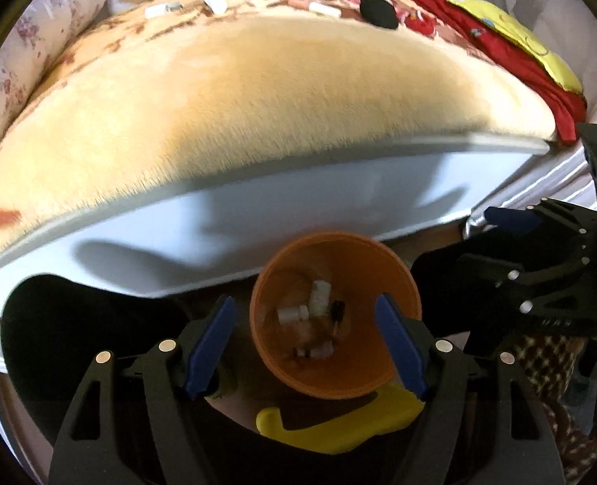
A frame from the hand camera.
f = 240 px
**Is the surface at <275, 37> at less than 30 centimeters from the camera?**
Yep

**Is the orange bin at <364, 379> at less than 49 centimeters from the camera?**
Yep

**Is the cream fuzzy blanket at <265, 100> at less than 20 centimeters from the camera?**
Yep

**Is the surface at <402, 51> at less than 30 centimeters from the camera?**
Yep

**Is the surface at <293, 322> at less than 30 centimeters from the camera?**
Nope

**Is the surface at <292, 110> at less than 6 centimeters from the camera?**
Nope

